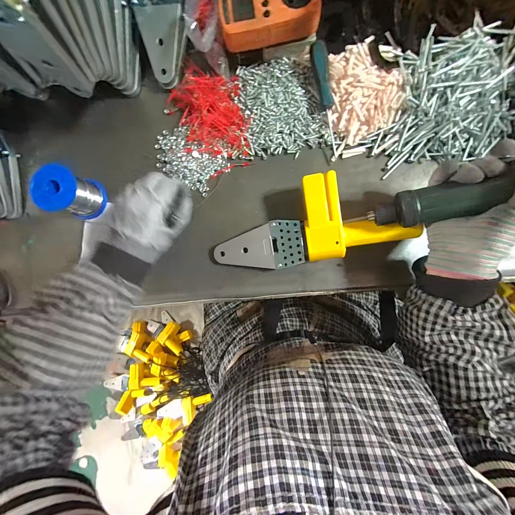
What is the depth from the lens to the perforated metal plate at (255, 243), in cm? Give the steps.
Opposite edges: (212, 254), (304, 240)
Physical size across the line of sight: about 13.8 cm
Size in pixels = sqrt((304 - 212)^2 + (254 - 240)^2) = 93 px
Focal length: about 230 px
Depth = focal length * physical size / size in pixels = 230 * 13.8 / 93 = 34.1 cm
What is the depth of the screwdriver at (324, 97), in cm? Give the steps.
Opposite edges: (319, 39), (334, 157)
Physical size across the line of sight: about 16.7 cm
Size in pixels = sqrt((334 - 319)^2 + (157 - 39)^2) = 119 px
Depth = focal length * physical size / size in pixels = 230 * 16.7 / 119 = 32.3 cm
